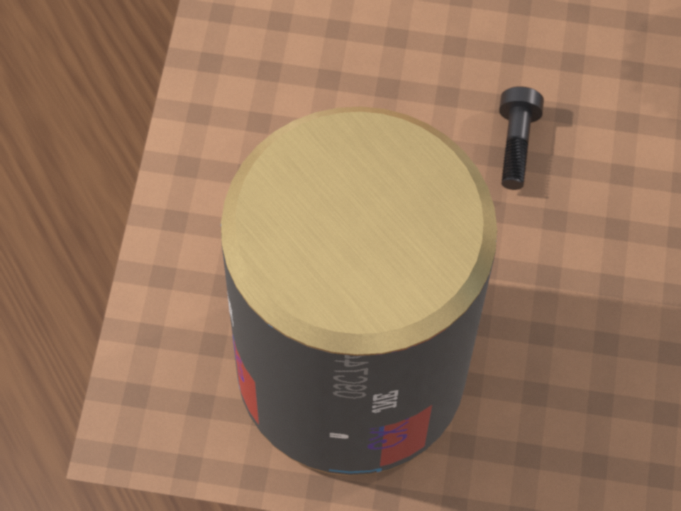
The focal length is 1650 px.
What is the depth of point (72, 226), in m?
1.287
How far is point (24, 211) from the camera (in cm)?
129.2
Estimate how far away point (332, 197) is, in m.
0.441
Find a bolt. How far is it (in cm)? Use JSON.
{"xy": [520, 119], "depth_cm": 56.6}
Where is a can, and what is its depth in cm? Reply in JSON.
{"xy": [355, 285], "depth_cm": 43.0}
